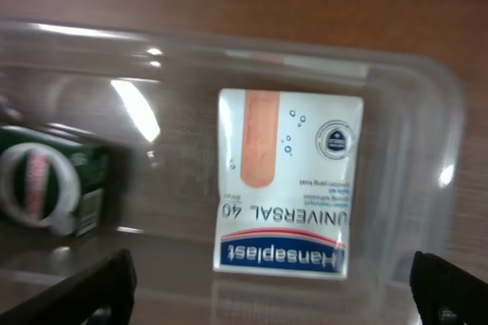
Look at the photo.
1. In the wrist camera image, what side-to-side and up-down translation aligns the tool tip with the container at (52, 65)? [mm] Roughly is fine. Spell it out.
Left by one hundred sixty-nine millimetres, up by thirty-five millimetres.
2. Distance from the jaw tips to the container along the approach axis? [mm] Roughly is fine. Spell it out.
One hundred fifty-eight millimetres.
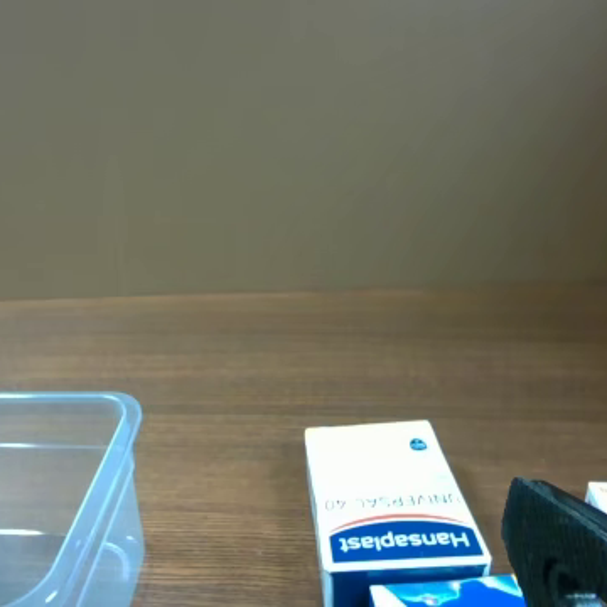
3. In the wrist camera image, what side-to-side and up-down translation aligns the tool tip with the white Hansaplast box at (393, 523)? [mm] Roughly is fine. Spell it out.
Right by seventy millimetres, down by one hundred forty-eight millimetres.
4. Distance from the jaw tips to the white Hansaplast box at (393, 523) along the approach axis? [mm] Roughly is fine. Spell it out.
One hundred thirty-six millimetres.
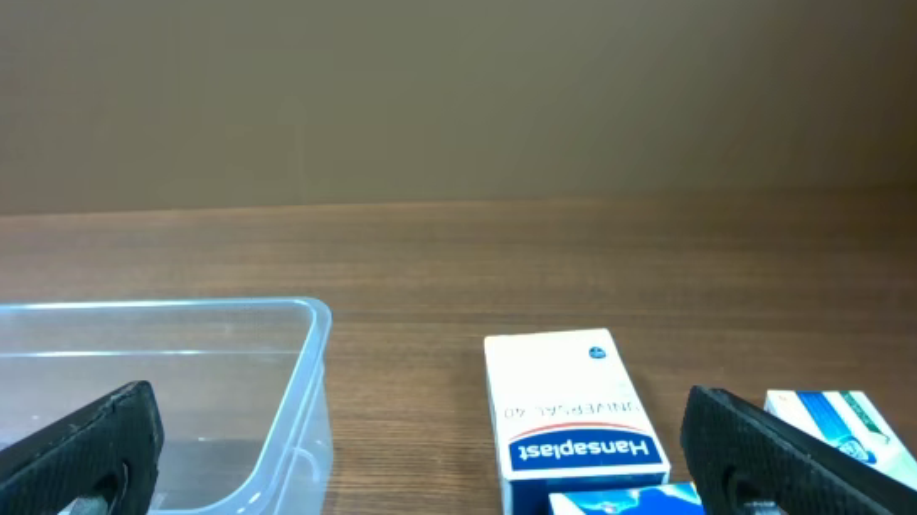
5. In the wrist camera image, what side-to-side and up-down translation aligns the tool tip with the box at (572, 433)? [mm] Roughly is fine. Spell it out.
Right by sixty-nine millimetres, down by one hundred forty-eight millimetres.
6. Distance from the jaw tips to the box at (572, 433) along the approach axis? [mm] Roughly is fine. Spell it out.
One hundred thirty-five millimetres.
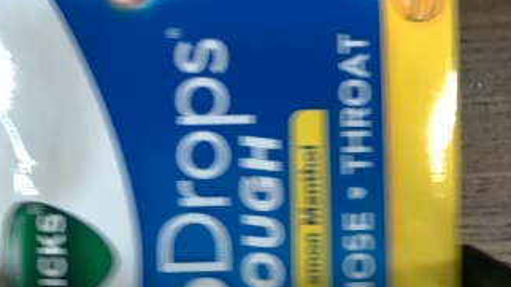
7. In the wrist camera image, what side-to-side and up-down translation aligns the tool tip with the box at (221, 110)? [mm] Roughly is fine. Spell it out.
Right by two millimetres, up by thirty-four millimetres.
